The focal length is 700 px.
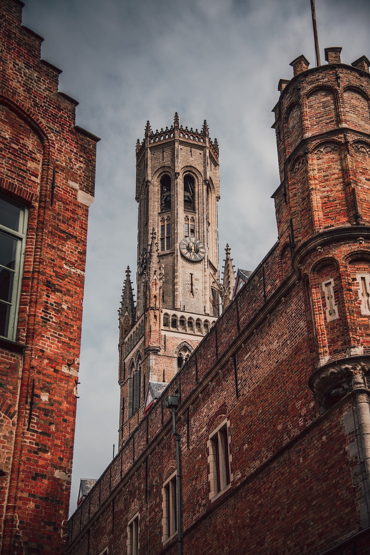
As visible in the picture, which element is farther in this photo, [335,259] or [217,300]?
[217,300]

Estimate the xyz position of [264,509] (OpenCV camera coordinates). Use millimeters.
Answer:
(1796, 5225, 15797)

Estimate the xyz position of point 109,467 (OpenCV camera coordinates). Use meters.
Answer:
(-3.24, 8.16, 30.19)

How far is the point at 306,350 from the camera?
1550cm

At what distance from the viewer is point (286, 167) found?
17.7 metres

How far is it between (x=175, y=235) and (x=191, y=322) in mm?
10772

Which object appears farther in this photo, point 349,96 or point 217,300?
point 217,300

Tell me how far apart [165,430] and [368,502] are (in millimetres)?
12703

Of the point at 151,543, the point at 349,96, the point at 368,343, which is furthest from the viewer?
the point at 151,543

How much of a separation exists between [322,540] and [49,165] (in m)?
8.66

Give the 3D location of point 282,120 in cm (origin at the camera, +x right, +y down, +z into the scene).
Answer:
(257, -414, 1855)

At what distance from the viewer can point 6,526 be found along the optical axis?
32.1ft

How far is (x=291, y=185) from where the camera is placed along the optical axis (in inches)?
679

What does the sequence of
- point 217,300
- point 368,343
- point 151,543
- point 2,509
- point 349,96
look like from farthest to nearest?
point 217,300 → point 151,543 → point 349,96 → point 368,343 → point 2,509

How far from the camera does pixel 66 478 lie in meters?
10.7

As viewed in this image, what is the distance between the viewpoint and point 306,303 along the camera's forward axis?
1539 centimetres

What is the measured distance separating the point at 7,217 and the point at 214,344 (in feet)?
33.9

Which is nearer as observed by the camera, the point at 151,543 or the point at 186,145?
the point at 151,543

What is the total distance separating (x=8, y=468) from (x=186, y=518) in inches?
451

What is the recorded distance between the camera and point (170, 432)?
23.6 metres

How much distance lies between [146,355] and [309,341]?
153 feet

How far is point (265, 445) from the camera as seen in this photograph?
16.6 m

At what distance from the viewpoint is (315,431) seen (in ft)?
46.6
